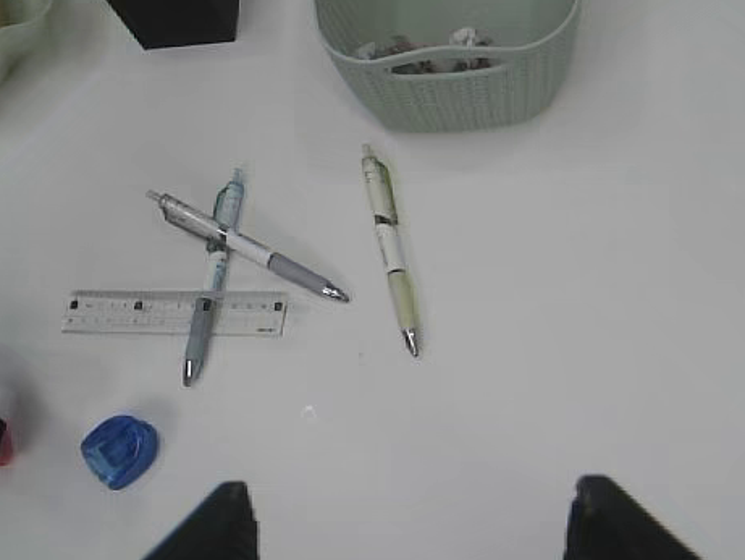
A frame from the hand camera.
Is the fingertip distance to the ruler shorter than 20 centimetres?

No.

